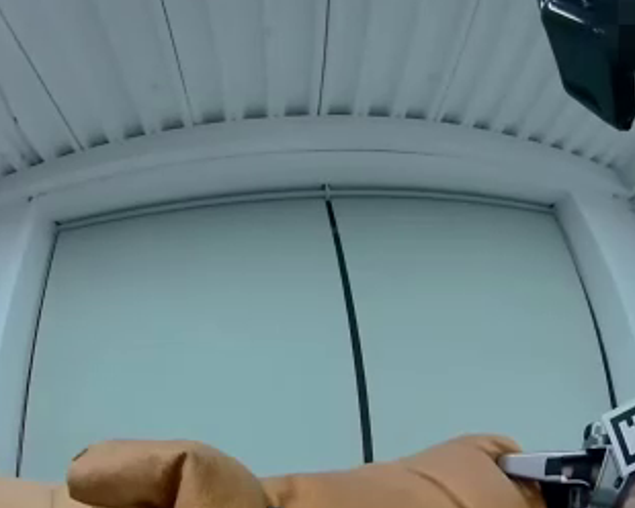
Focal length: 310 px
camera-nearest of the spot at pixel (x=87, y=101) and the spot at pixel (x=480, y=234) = The spot at pixel (x=87, y=101)
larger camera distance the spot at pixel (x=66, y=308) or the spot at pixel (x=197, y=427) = The spot at pixel (x=66, y=308)
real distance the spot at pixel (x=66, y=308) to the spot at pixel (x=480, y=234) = 8.2 feet
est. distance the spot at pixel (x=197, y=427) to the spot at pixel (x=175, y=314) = 1.9 feet
